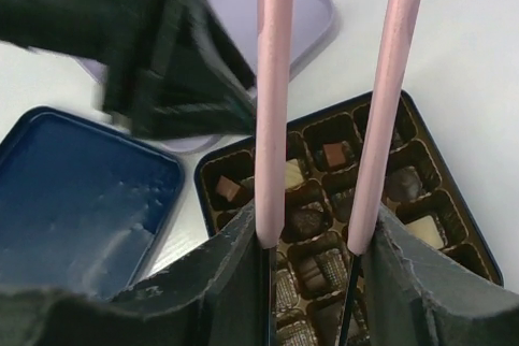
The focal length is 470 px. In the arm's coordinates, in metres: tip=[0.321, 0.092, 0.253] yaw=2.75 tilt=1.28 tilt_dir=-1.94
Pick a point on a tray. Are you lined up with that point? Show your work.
Tray: pixel (311, 290)
Going straight down, the gripper lands at: (315, 205)
Offset right in the picture ≈ -0.020 m
Offset up in the picture ≈ -0.003 m
Picture right, in the arm's axes = (cos(yaw), sin(yaw)) = (cos(2.75), sin(2.75)) = (-0.924, 0.382)
Picture up, in the arm's axes = (-sin(yaw), cos(yaw)) = (-0.382, -0.924)
Move = offset right × picture right + offset up × picture up = -0.020 × (-0.924, 0.382) + (-0.003) × (-0.382, -0.924) = (0.020, -0.005) m
Goal = tip + move = (0.321, 0.092) + (0.020, -0.005) = (0.341, 0.087) m
Length of the move = √(0.020² + (-0.005)²) = 0.021 m
Lined up (within 0.02 m)? 0.021 ≥ 0.02, so no
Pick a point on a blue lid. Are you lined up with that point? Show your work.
Blue lid: pixel (58, 220)
Going straight down, the gripper lands at: (315, 205)
Offset right in the picture ≈ -0.251 m
Offset up in the picture ≈ 0.061 m (as if seen from straight overhead; perspective puts the point's pixel below the landing spot)
Picture right, in the arm's axes = (cos(yaw), sin(yaw)) = (cos(2.75), sin(2.75)) = (-0.924, 0.382)
Picture up, in the arm's axes = (-sin(yaw), cos(yaw)) = (-0.382, -0.924)
Move = offset right × picture right + offset up × picture up = -0.251 × (-0.924, 0.382) + 0.061 × (-0.382, -0.924) = (0.209, -0.152) m
Goal = tip + move = (0.321, 0.092) + (0.209, -0.152) = (0.530, -0.060) m
Length of the move = √(0.209² + (-0.152)²) = 0.258 m
Lined up (within 0.02 m)? 0.258 ≥ 0.02, so no
